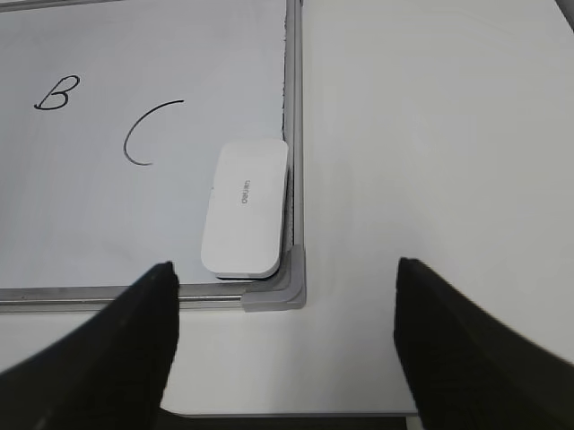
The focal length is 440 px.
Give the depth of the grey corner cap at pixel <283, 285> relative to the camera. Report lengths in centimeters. About 33.8 cm.
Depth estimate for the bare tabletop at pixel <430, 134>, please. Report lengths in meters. About 0.427 m.
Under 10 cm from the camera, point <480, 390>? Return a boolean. True
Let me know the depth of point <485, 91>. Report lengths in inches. About 17.8 in.
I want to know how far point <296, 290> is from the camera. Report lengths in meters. About 0.334 m.
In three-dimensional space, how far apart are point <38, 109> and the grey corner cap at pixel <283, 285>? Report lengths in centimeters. About 35.7 cm.
